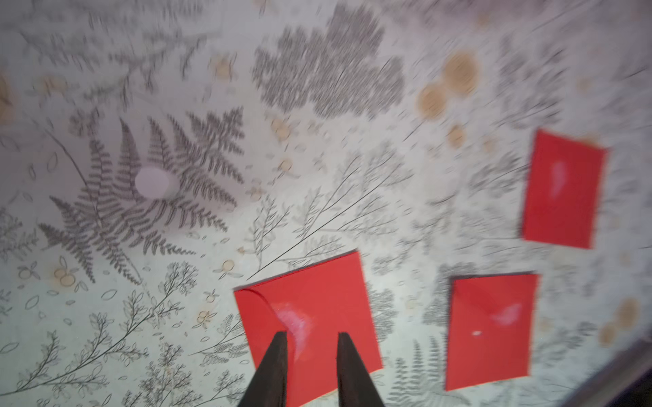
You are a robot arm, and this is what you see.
> hey which is further back, the point at (358,111) or the point at (533,312)
Answer in JSON.
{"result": "point at (533,312)"}
> For this image, determine the depth of the point at (90,290). Report lengths in centimeters. Answer in JSON.
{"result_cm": 15.8}
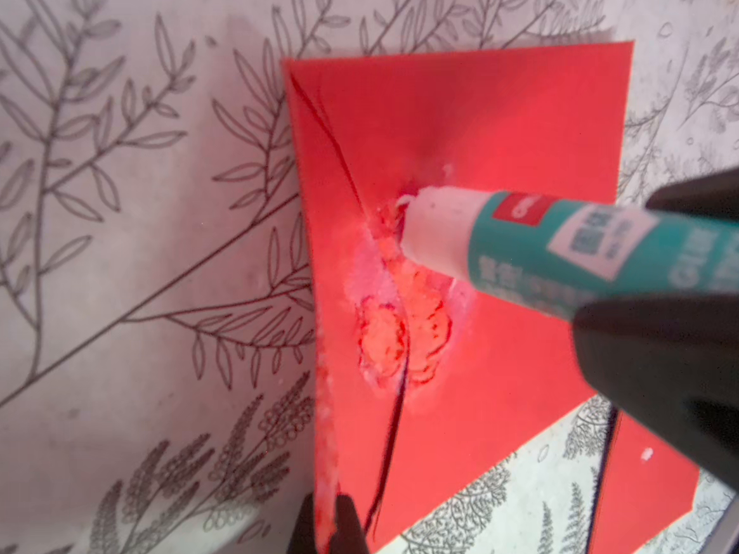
> hey which is further back, the point at (368,329) or the point at (267,85)
Answer in JSON.
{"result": "point at (368,329)"}
> For this image, determine the depth of the point at (533,101). Report lengths in centimeters. Answer in JSON.
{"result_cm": 10.9}
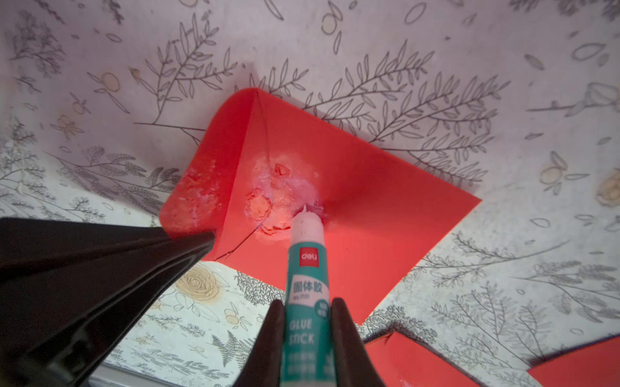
> hey which is further back, the point at (244,125) or the point at (419,19)
Answer in JSON.
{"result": "point at (244,125)"}
> For this image, determine the depth of the point at (366,105). Report lengths in centimeters. Answer in JSON.
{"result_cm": 9.5}
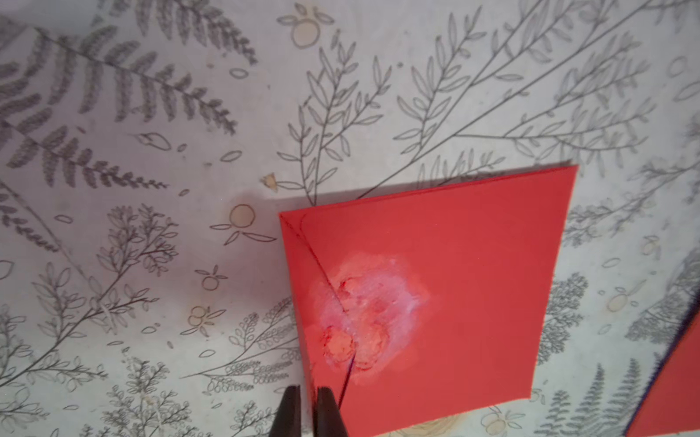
> hey which is further back, the point at (187,71) or the point at (598,380)
Answer in JSON.
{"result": "point at (598,380)"}
> For this image, determine the depth of the point at (257,307). Report lengths in centimeters. Answer in JSON.
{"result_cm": 10.7}
